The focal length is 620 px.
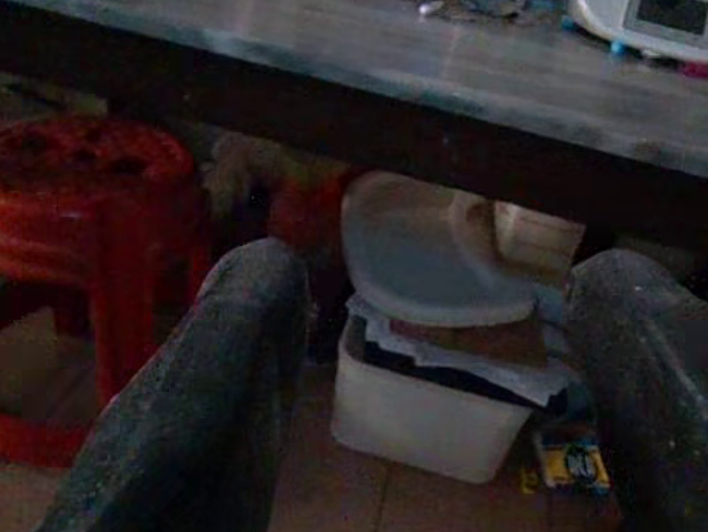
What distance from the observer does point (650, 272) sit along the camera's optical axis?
85 mm

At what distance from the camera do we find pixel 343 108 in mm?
507

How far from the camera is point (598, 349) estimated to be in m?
0.09

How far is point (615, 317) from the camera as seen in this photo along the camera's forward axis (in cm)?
8.1

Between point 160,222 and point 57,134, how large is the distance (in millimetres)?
214

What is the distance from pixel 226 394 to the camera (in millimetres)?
66

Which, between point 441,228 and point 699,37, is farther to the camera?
point 441,228

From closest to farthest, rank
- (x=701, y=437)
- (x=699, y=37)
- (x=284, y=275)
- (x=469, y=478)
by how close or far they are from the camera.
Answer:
(x=701, y=437), (x=284, y=275), (x=699, y=37), (x=469, y=478)

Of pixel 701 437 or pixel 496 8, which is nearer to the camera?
pixel 701 437

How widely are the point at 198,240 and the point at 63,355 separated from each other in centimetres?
38.8

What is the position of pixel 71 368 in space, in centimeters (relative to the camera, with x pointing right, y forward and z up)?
(-46.8, 106.4, -16.9)

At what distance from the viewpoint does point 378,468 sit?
99.8 centimetres

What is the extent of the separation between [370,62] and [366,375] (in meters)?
0.54

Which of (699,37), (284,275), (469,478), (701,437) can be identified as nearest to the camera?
(701,437)

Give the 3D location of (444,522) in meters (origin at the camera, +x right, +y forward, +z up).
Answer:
(0.136, 0.939, -0.383)

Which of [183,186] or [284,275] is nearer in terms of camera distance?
[284,275]

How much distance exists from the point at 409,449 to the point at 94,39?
2.374ft

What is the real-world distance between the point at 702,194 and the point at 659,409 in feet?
1.60

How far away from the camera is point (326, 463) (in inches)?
39.01

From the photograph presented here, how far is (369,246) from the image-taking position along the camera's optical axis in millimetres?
1009

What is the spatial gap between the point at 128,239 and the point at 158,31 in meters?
0.29

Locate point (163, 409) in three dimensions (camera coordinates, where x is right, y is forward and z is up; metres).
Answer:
(-0.019, 0.063, -0.014)

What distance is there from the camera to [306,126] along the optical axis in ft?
1.73
